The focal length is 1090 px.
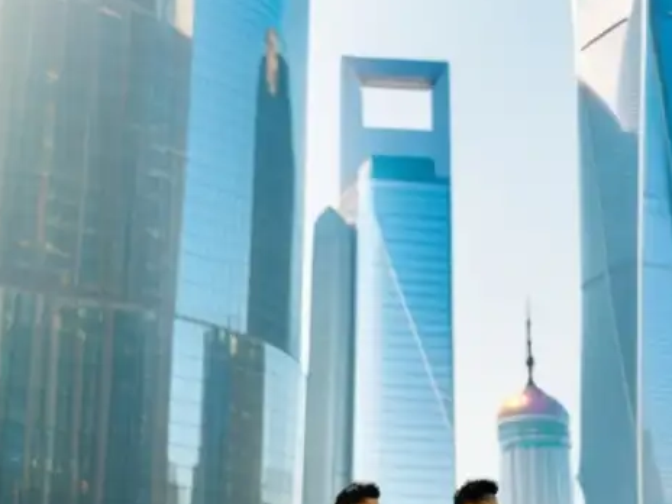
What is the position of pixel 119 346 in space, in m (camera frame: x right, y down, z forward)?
(-15.35, 6.83, 78.23)

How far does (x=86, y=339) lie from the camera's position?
76762 mm

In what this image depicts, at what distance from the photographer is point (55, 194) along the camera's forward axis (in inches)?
3104

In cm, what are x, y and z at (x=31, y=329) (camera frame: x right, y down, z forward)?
(-2043, 531, 7436)

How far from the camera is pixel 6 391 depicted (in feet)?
237

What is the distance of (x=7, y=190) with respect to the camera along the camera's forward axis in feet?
253

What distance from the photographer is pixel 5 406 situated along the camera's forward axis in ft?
236

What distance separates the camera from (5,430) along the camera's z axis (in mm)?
71769

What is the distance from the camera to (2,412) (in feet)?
236

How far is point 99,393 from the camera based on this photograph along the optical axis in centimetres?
7644

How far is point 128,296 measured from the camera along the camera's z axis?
8005cm
